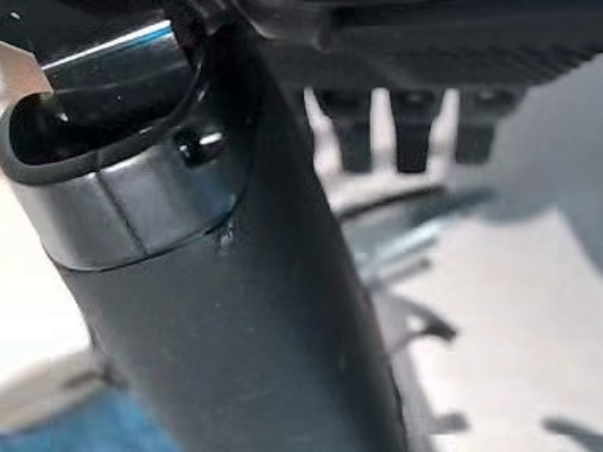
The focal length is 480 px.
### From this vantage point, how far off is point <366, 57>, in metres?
0.080m from the camera.

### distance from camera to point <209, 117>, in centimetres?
Roughly 6.8cm.

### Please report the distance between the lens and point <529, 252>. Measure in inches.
Close to 23.3in.

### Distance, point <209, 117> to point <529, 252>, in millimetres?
They're about 610mm apart.

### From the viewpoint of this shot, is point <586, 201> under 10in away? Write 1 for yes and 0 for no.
0

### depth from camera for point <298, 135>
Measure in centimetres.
Its depth is about 8.4cm.

